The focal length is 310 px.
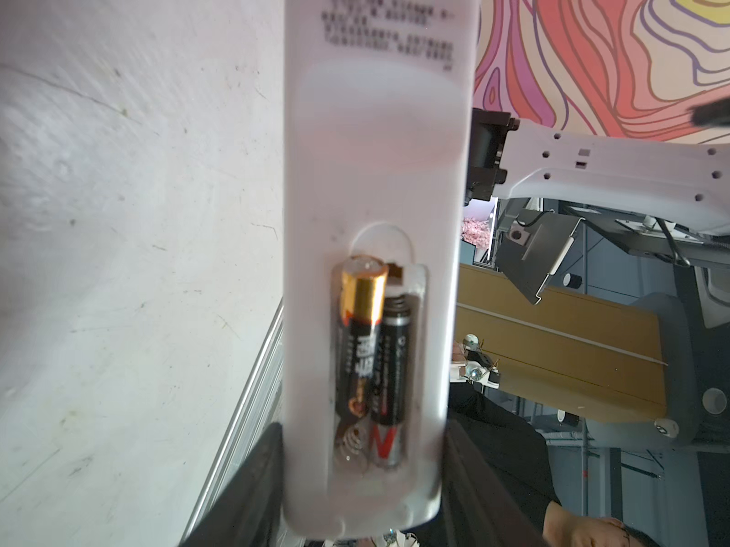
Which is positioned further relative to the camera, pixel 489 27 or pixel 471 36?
pixel 489 27

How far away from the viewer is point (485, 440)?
93.1 cm

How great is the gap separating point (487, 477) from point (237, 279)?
14.4 cm

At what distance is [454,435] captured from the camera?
0.285ft

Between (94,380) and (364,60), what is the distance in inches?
4.83

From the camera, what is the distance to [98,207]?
8.8 centimetres

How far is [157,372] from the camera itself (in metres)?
0.127

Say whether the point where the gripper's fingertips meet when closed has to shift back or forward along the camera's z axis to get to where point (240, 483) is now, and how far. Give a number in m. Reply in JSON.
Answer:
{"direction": "back", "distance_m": 0.026}

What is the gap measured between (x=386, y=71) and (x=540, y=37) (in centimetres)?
58.5

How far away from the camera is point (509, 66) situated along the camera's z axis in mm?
535

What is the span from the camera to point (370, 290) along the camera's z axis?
0.245 ft

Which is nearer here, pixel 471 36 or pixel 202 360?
pixel 471 36

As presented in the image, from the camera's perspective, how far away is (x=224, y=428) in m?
0.195

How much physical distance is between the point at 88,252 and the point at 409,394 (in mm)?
101

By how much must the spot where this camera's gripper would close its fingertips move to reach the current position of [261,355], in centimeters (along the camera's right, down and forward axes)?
(-7.3, 0.6, 12.7)

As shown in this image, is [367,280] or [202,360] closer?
[367,280]

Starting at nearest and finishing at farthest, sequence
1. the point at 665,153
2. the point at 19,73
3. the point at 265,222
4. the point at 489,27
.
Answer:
the point at 19,73 → the point at 265,222 → the point at 665,153 → the point at 489,27

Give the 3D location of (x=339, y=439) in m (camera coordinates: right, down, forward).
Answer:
(-0.007, 0.042, 0.084)

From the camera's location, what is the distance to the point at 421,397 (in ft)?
0.283

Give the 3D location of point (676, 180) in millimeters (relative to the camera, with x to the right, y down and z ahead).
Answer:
(247, -69, 246)

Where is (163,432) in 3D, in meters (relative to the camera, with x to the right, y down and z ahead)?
(-0.092, 0.068, 0.139)

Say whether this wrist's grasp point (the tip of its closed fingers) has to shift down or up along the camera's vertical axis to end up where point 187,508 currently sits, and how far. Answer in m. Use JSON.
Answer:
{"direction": "down", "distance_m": 0.077}

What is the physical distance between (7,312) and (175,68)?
3.22 inches

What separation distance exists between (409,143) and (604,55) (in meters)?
0.623

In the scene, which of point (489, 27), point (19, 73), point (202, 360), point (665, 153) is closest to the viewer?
point (19, 73)

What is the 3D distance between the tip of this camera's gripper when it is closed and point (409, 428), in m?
0.019

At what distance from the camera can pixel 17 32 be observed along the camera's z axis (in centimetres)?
6.4
